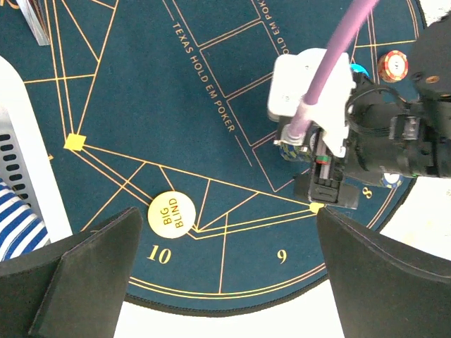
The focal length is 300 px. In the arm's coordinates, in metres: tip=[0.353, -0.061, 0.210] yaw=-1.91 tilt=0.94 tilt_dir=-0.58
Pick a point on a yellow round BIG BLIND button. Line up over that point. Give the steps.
Yellow round BIG BLIND button: pixel (171, 214)
Going straight down, the gripper lands at: (178, 194)
Offset right in the picture ≈ -0.007 m
Offset up in the picture ≈ -0.022 m
Picture right, in the arm's axes = (cos(yaw), sin(yaw)) = (cos(-1.91), sin(-1.91)) = (-0.333, -0.943)
Picture up, in the arm's axes = (-sin(yaw), cos(yaw)) = (0.943, -0.333)
Move = offset right × picture right + offset up × picture up = -0.007 × (-0.333, -0.943) + (-0.022) × (0.943, -0.333) = (-0.018, 0.014) m
Goal = tip + move = (0.353, -0.061) + (-0.018, 0.014) = (0.335, -0.047) m
Length of the move = √((-0.018)² + 0.014²) = 0.023 m
Lined up to begin with (within 0.02 m)? 0.023 ≥ 0.02, so no
